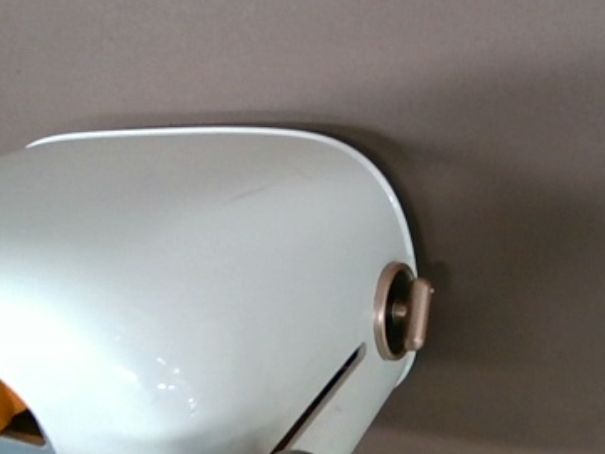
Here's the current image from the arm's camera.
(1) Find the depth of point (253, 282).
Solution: Approx. 7.5 inches
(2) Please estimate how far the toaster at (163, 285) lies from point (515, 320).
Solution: Approx. 6.5 inches
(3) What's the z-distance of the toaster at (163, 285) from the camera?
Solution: Approx. 6.9 inches
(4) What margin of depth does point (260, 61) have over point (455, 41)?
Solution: Approx. 1.7 inches
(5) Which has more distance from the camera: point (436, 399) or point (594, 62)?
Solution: Point (436, 399)
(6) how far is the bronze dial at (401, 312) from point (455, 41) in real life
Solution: Approx. 4.2 inches
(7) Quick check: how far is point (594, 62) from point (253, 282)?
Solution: Approx. 5.7 inches
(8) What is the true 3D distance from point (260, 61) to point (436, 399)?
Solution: Approx. 7.0 inches
